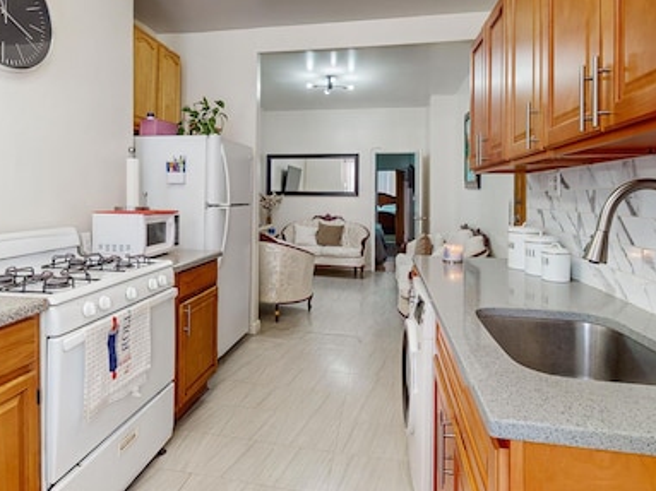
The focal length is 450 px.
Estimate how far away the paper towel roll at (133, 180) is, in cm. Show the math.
Edges: (133, 156), (133, 209)
Physical size ≈ 32.4 cm
Size in pixels = 209 - 156 = 53 px
Depth = focal length · physical size / size in pixels = 450 · 32.4 / 53 = 275.1 cm
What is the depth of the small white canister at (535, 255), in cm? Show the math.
Edges: (540, 235), (540, 276)
Physical size ≈ 19.1 cm
Size in pixels = 276 - 235 = 41 px
Depth = focal length · physical size / size in pixels = 450 · 19.1 / 41 = 209.6 cm
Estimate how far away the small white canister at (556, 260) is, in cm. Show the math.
Edges: (555, 243), (555, 282)
Physical size ≈ 17.2 cm
Size in pixels = 282 - 243 = 39 px
Depth = focal length · physical size / size in pixels = 450 · 17.2 / 39 = 198.5 cm
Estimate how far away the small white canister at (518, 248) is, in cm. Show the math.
Edges: (530, 226), (509, 268)
Physical size ≈ 23.6 cm
Size in pixels = √((530 - 509)² + (268 - 226)²) = 47 px
Depth = focal length · physical size / size in pixels = 450 · 23.6 / 47 = 226.0 cm
